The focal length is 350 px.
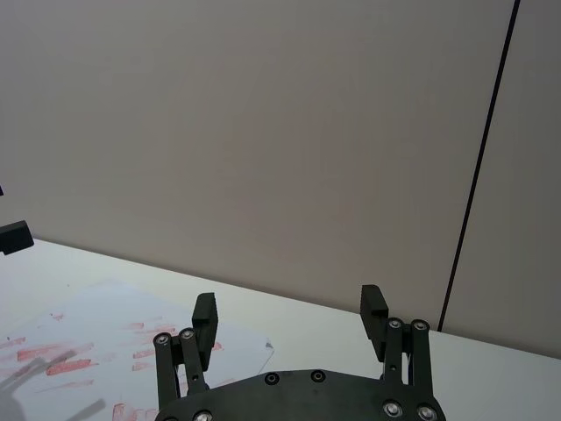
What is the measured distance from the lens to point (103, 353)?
1.257 ft

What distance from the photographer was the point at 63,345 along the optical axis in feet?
1.286

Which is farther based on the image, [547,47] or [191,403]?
[547,47]

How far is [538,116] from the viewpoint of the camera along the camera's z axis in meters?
0.363

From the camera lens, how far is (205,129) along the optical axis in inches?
18.63

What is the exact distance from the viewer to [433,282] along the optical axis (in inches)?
17.57

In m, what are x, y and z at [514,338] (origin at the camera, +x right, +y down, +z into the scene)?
(0.296, 0.164, 0.436)

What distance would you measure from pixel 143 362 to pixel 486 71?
1.597 feet

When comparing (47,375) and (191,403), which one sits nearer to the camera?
(191,403)

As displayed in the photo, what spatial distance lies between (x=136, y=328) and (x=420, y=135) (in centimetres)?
41.5

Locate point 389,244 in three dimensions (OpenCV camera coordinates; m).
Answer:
(0.139, 0.044, 0.448)

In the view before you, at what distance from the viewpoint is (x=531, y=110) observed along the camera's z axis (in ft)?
1.191

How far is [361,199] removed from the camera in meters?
0.442

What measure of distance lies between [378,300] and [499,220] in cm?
32.6

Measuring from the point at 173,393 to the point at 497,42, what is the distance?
42.4 centimetres

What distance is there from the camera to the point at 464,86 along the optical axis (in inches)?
14.72

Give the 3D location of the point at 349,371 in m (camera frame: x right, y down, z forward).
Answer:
(0.074, 0.179, 0.381)

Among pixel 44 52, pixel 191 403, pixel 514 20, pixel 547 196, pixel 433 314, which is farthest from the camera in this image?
pixel 44 52

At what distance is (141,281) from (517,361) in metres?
0.512

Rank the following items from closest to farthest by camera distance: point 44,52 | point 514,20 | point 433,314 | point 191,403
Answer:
point 191,403
point 514,20
point 433,314
point 44,52

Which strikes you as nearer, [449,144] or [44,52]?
[449,144]

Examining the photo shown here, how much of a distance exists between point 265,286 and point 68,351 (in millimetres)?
258

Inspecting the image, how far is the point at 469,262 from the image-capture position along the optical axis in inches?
16.78
